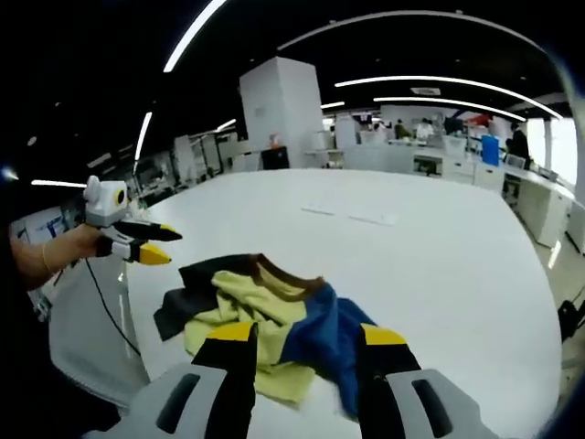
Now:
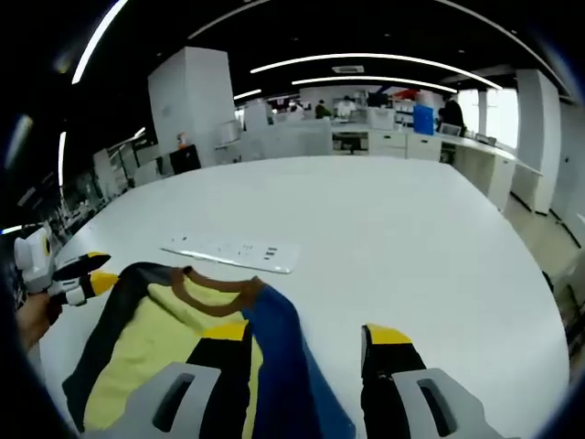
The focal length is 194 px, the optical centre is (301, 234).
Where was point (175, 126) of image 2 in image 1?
[267, 127]
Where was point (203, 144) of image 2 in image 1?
[293, 148]
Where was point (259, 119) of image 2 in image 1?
[348, 134]
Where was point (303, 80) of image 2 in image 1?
[383, 98]
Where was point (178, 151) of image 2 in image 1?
[270, 150]
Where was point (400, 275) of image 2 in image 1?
[442, 233]
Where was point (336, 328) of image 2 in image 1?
[412, 244]
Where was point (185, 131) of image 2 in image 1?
[278, 132]
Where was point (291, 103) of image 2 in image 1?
[373, 119]
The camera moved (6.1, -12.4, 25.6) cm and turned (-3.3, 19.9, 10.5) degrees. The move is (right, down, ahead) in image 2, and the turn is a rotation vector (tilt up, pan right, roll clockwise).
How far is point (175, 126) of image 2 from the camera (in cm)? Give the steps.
Match in image 1: (267, 127)
Lens distortion: too large to triangulate
Estimated depth: about 217.5 cm
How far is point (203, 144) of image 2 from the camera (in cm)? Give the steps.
Match in image 1: (293, 148)
Lens distortion: too large to triangulate
Estimated depth: about 236.8 cm
